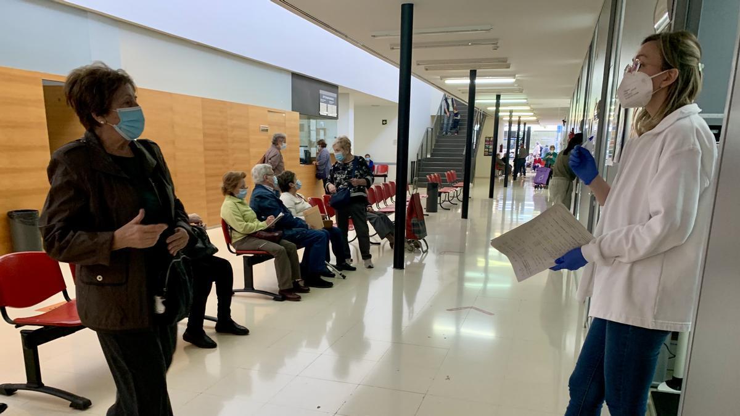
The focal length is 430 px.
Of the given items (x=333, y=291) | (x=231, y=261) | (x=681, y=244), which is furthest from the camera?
(x=231, y=261)

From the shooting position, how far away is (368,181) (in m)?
5.42

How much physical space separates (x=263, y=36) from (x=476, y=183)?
37.4 ft

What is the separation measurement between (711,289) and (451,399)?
189 centimetres

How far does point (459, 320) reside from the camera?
3852mm

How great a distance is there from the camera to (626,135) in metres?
2.69

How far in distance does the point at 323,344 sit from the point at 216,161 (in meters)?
5.84

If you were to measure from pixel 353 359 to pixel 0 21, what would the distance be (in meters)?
5.71

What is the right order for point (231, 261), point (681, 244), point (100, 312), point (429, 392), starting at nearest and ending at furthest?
point (681, 244)
point (100, 312)
point (429, 392)
point (231, 261)

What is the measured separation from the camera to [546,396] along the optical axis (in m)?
2.64

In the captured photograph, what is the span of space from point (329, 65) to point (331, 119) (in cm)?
162

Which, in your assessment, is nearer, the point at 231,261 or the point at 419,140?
the point at 231,261

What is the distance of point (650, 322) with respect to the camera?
1331 millimetres

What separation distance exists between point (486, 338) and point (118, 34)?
6732 mm

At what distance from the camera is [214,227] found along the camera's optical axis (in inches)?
323

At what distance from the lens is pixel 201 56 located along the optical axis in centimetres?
812

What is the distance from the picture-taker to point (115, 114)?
5.24 feet

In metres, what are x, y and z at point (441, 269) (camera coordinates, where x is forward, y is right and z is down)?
(5.47, 0.90, 0.78)

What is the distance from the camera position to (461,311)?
406cm

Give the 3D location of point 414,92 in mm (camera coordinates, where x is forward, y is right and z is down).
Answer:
(17516, 1804, -4678)

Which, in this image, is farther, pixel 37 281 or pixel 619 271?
pixel 37 281

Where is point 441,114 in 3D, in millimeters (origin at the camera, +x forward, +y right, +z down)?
(19656, 3253, -4244)

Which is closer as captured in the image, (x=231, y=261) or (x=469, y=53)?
(x=231, y=261)
